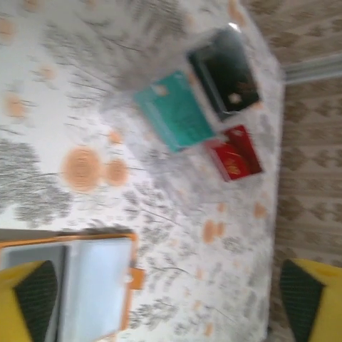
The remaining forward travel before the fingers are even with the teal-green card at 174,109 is 21.7 centimetres.
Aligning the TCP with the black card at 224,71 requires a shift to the right.
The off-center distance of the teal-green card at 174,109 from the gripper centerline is 0.9 centimetres right.
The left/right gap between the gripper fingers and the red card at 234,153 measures 8.7 centimetres right.
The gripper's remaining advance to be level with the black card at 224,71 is 23.3 centimetres.
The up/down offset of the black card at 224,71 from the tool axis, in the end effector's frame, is 4.0 centimetres up.
